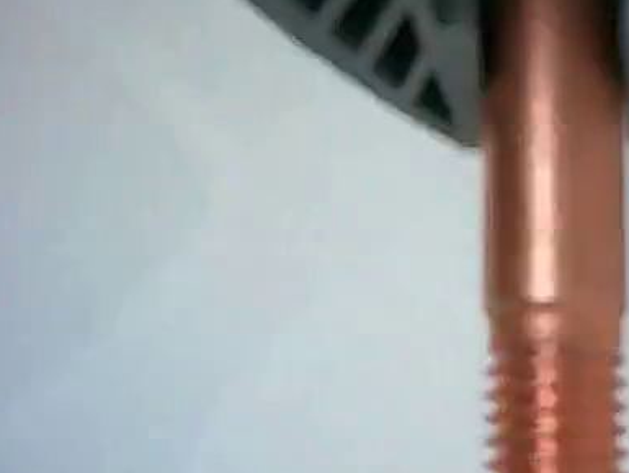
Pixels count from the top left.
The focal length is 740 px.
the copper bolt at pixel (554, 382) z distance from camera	83 mm
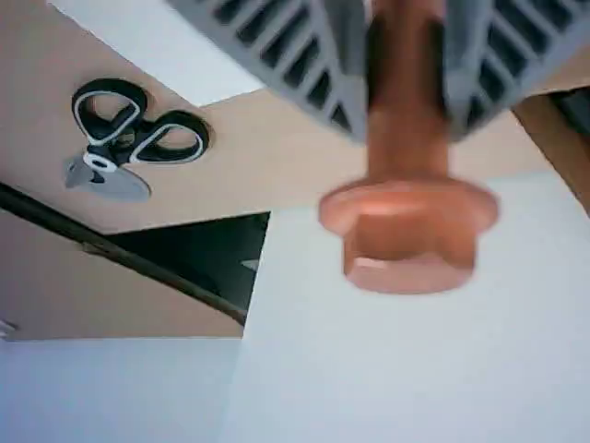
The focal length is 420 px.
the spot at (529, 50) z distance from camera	70 mm
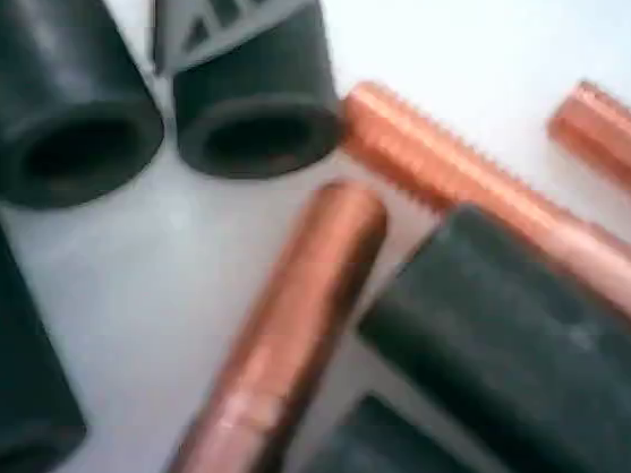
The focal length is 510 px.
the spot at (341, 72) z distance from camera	128 mm
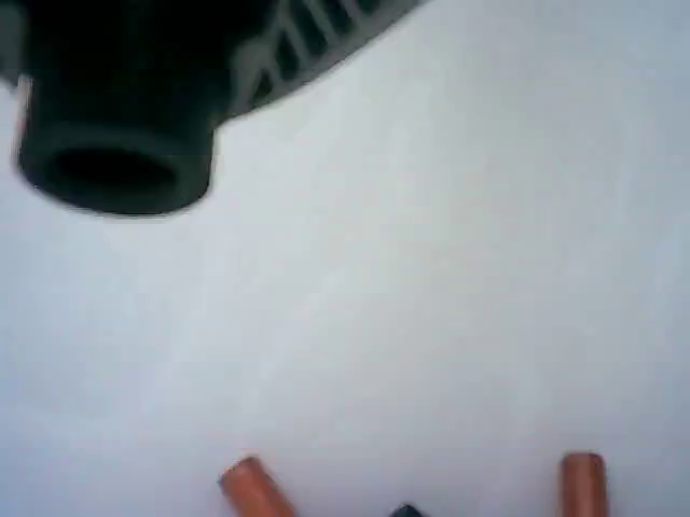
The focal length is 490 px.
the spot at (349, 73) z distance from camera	217 mm
